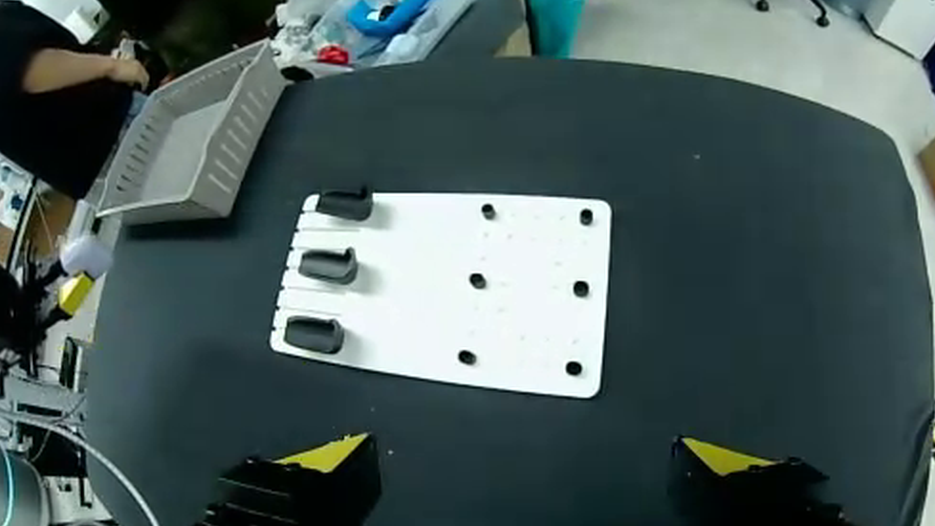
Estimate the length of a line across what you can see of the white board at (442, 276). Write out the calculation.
Real span ≈ 15.6 cm
Edge pixels: (435, 379), (448, 195)
Span in pixels = √((448 − 435)² + (379 − 195)²) = 184 px
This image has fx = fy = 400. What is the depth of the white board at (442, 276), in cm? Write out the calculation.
Distance from the camera = focal length × real span ÷ span in pixels = 400 × 15.6 ÷ 184 = 33.9 cm
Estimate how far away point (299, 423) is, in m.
0.313
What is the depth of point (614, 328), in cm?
30.6
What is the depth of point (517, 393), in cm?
30.2
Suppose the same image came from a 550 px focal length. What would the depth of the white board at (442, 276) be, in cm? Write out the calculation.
Distance from the camera = focal length × real span ÷ span in pixels = 550 × 15.6 ÷ 184 = 46.6 cm
